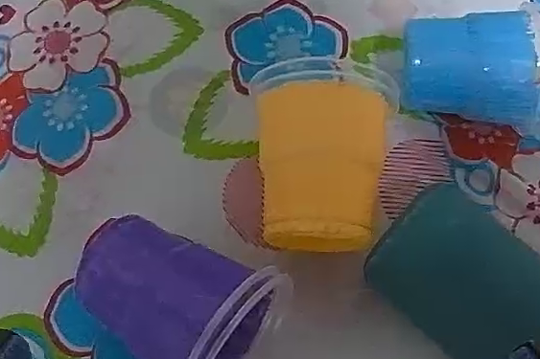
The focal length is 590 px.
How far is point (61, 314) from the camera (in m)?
0.290
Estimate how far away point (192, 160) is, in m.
0.329
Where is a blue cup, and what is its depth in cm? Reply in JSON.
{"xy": [480, 68], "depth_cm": 29.4}
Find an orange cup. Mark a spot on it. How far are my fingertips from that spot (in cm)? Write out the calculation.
Where the fingertips would meet: pixel (263, 320), depth ≈ 13.1 cm
Orange cup: pixel (325, 111), depth ≈ 27.3 cm
Ahead = object depth − fingertip depth = 27.3 − 13.1 = 14.2 cm
Right of the fingertips ≈ 2.9 cm
Down from the fingertips ≈ -6.1 cm
Total distance = √(ahead² + right² + down²) = √(14.2² + 2.9² + (-6.1)²) = 15.7 cm
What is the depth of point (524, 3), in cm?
38.3
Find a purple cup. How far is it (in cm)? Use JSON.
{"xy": [187, 310], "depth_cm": 22.7}
